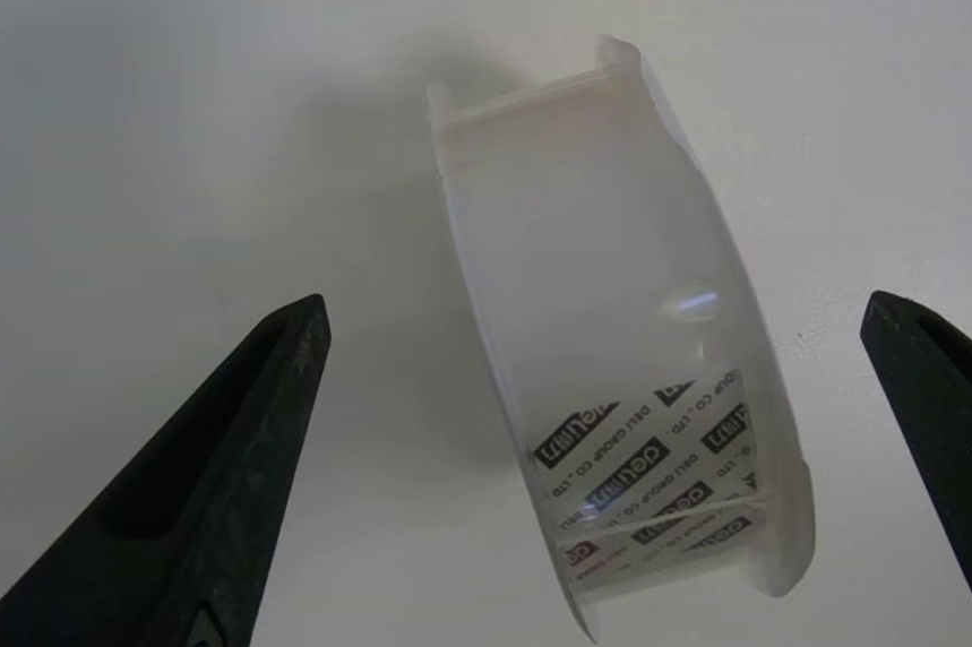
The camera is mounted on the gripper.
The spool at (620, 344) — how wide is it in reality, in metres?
0.038 m
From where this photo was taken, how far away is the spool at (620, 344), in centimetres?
9.9 cm
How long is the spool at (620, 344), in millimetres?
80 mm
